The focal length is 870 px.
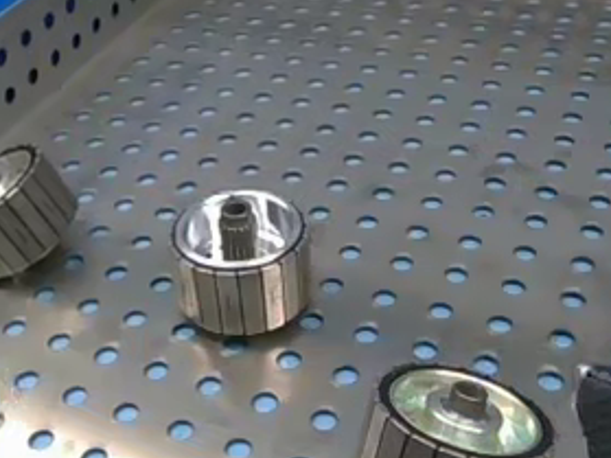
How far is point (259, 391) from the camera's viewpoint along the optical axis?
23.5 centimetres

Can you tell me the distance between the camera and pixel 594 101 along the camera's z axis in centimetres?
35.0

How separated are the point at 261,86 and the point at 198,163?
0.061 m

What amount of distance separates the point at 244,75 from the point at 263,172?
0.080 meters

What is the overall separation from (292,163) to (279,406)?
4.60 inches

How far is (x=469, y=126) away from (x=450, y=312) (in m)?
0.104

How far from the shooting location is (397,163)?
1.055ft

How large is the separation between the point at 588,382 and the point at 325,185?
210mm

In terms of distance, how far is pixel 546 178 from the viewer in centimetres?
31.1

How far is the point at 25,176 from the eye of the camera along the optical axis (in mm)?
263

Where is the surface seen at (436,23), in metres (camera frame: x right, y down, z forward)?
(0.058, -0.093, 0.414)

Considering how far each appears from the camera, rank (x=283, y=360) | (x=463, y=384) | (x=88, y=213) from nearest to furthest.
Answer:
(x=463, y=384) → (x=283, y=360) → (x=88, y=213)

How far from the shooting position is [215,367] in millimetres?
242

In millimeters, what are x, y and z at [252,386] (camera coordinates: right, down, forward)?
(-15, 43, 237)

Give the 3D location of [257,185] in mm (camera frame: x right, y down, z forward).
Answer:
(-18, -15, 314)

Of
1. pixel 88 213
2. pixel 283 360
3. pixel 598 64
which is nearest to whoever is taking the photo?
pixel 283 360

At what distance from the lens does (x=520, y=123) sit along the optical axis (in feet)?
1.112

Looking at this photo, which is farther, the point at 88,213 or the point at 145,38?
the point at 145,38

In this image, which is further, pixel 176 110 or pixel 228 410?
pixel 176 110

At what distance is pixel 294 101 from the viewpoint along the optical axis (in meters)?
0.362

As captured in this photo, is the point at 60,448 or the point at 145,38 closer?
the point at 60,448

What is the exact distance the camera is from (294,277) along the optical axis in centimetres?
24.5

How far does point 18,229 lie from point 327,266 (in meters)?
0.097
